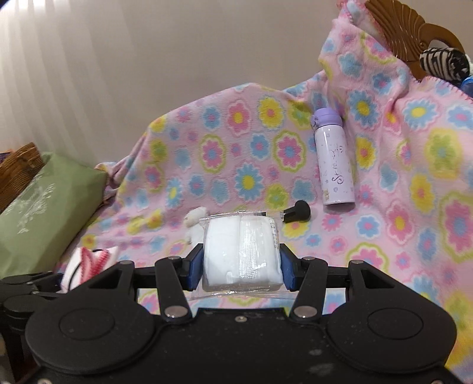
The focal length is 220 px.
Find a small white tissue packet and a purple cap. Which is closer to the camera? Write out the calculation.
Small white tissue packet: at (242, 258), depth ≈ 12.3 cm
Purple cap: at (324, 116), depth ≈ 38.7 cm
Comparison: 12.3 < 38.7
Closer to the camera: small white tissue packet
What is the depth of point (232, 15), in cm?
36.8
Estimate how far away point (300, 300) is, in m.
0.062
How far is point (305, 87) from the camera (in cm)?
41.5
